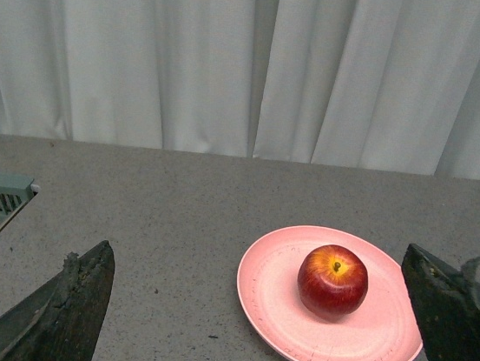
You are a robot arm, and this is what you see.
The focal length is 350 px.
> In photo terms, if a rope tied to the plate located at (x=375, y=342) is pulled rightwards, does the plate located at (x=375, y=342) move away from the centre or toward the centre?
away from the centre
> Which way should I slide the crop box to centre the apple, right or left?
right
